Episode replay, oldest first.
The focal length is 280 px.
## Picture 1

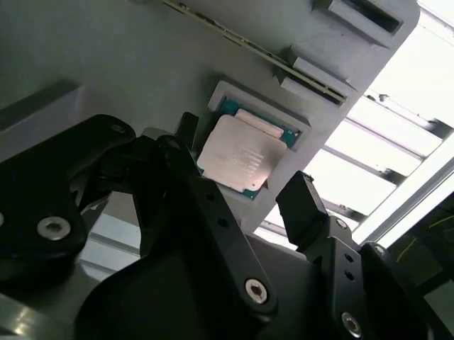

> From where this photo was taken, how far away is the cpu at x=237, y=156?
0.164 m.
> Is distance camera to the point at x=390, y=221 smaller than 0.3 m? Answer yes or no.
Yes.
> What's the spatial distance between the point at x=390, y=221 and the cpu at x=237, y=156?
0.137 m.
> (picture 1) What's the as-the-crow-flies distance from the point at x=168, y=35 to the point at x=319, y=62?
0.080 m.
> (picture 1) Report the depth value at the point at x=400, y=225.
0.212 m.
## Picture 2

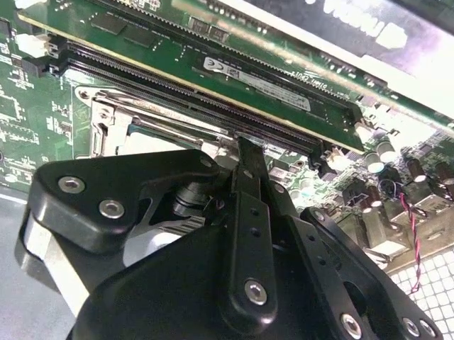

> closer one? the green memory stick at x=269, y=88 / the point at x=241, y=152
The green memory stick at x=269, y=88.
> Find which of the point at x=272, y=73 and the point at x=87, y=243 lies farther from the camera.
The point at x=272, y=73.
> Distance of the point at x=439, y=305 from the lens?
0.151 m.
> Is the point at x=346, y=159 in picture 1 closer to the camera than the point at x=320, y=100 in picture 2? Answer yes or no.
No.
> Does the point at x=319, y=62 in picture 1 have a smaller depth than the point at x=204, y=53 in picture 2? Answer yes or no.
No.
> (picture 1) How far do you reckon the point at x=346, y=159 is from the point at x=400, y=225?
0.077 m.
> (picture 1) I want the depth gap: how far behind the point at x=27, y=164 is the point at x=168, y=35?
0.077 m.
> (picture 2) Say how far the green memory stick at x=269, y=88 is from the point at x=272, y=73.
0.017 m.
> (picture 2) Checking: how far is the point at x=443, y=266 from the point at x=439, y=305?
0.021 m.
